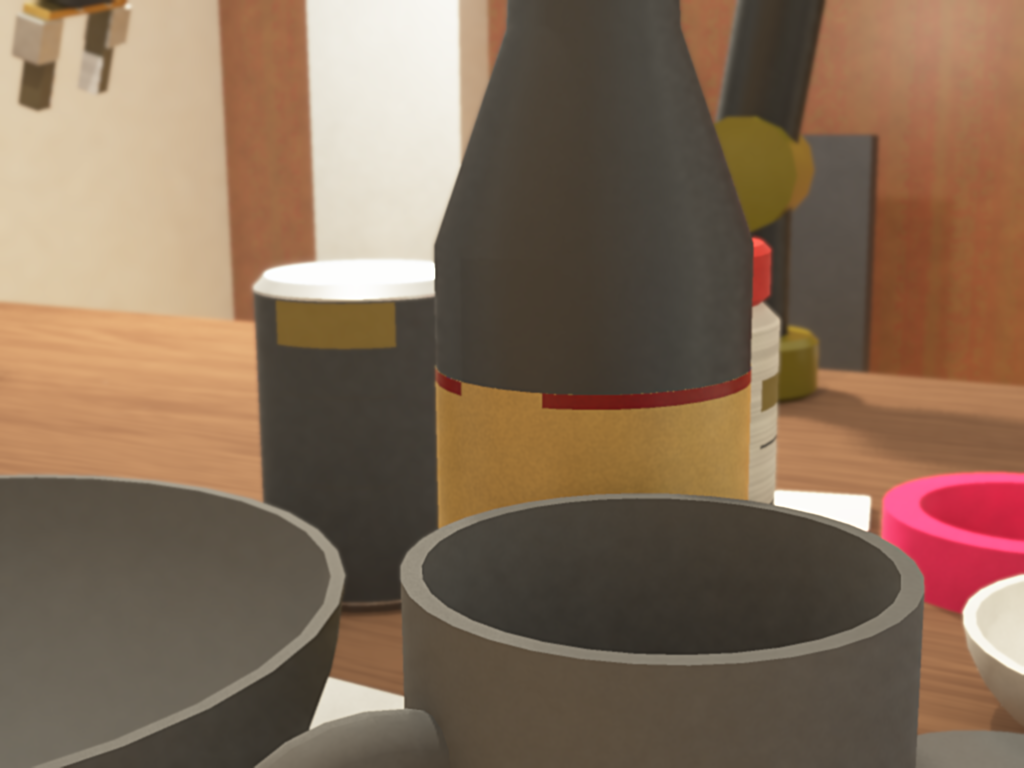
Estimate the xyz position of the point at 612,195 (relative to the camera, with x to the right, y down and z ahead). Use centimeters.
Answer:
(1.7, -3.2, 23.3)

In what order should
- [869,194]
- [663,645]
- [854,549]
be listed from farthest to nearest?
[869,194] > [663,645] > [854,549]

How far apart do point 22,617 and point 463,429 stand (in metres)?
0.175

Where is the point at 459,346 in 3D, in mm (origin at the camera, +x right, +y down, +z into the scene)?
(-9, -7, 248)

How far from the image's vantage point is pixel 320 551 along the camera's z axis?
0.308m

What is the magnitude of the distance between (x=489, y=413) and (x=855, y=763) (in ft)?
0.316

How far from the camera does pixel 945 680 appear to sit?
15.89 inches

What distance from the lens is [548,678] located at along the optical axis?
16.5 centimetres

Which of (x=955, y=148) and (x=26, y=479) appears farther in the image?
(x=955, y=148)

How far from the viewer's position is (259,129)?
4252mm

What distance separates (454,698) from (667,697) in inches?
1.14

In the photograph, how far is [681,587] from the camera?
0.231m

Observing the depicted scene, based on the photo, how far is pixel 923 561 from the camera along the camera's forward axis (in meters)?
0.466

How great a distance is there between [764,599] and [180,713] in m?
0.096

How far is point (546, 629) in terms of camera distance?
0.229 meters

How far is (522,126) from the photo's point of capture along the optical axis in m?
0.240

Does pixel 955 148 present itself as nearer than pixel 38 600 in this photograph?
No
